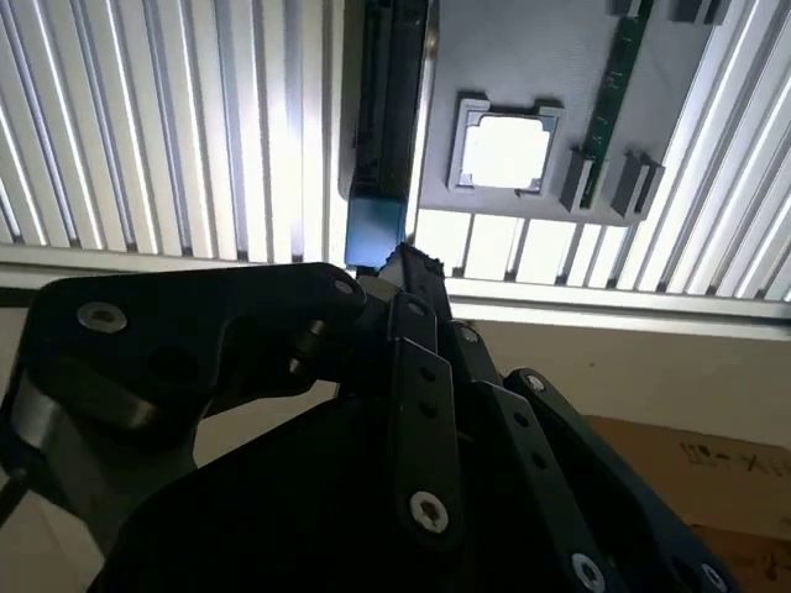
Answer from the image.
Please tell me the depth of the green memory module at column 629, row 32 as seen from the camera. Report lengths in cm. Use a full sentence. The distance from the camera to the green memory module at column 629, row 32 comes out to 26.2 centimetres.
